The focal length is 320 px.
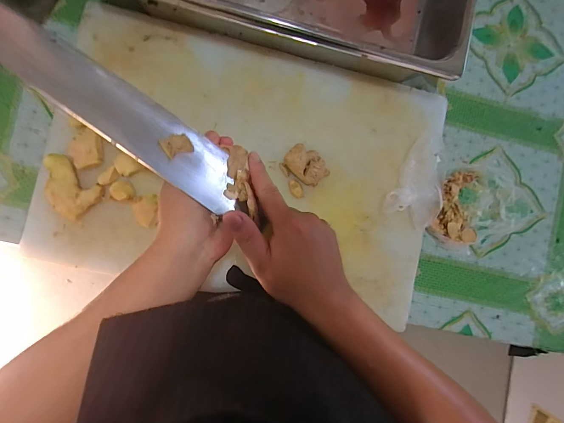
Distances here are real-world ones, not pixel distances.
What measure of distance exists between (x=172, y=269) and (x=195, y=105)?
12.15 inches

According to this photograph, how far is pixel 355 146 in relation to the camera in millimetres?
510

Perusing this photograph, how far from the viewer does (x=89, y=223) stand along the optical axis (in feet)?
1.521

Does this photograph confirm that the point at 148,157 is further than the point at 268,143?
No

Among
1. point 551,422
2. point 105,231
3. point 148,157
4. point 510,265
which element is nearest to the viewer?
point 148,157

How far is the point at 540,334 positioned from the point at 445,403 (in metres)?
0.421

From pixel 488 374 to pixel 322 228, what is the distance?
5.570ft

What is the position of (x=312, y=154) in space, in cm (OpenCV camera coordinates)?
(4.8, -8.9, 49.0)

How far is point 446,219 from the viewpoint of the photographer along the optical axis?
20.20 inches

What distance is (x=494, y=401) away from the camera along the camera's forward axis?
1488mm

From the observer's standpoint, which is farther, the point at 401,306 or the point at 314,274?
the point at 401,306

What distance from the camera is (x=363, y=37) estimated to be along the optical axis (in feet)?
1.758

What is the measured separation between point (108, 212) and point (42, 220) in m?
0.091

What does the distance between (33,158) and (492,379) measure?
1912 mm

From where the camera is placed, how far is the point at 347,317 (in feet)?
0.925

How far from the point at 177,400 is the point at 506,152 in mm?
627

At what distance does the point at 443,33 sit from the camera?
1.555 feet

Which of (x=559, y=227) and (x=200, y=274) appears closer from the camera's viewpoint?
(x=200, y=274)

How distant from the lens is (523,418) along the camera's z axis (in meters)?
1.314

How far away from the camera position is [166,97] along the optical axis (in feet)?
1.580

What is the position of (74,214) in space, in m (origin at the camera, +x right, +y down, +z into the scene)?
(-0.291, 0.004, 0.441)

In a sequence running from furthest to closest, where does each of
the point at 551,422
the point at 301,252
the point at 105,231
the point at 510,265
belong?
the point at 551,422
the point at 510,265
the point at 105,231
the point at 301,252

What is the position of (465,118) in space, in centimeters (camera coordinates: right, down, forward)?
(32.2, -16.3, 55.3)
